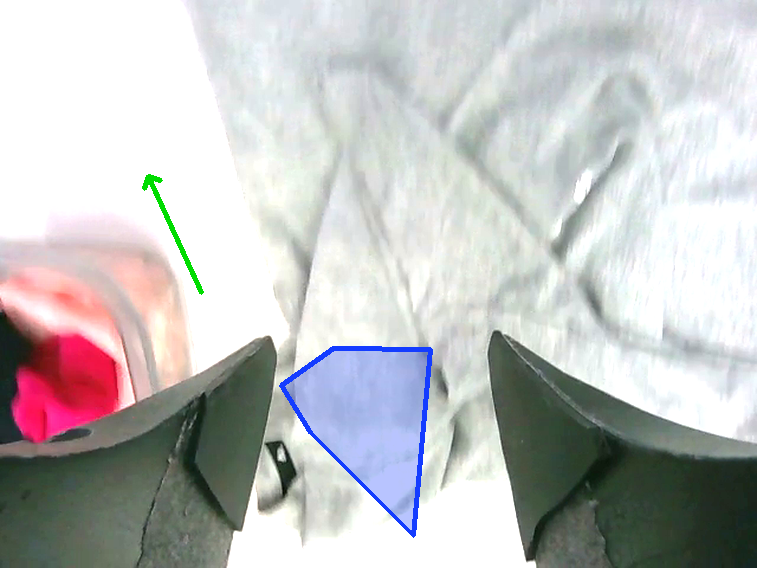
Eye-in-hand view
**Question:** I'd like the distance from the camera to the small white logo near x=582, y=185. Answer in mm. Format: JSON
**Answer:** {"result_mm": 236}

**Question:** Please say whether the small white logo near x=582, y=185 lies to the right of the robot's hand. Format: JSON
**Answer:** {"result": true}

